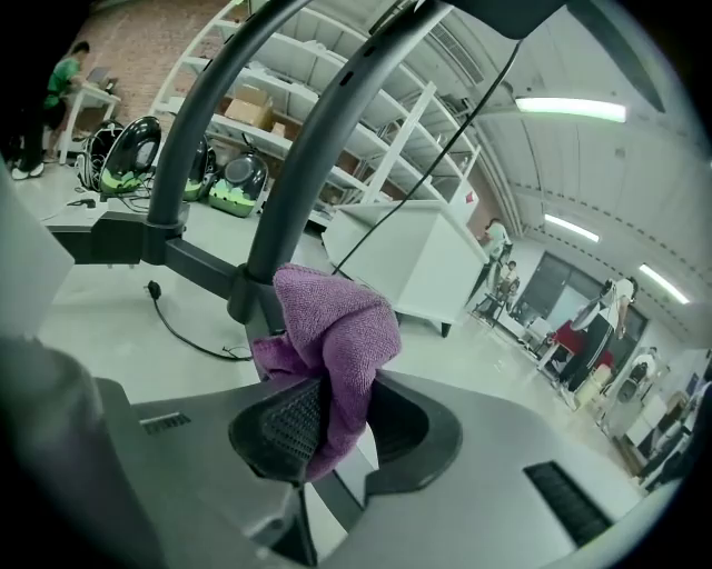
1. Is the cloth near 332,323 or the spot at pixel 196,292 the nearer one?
The cloth near 332,323
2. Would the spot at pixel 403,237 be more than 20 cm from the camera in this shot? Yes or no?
Yes
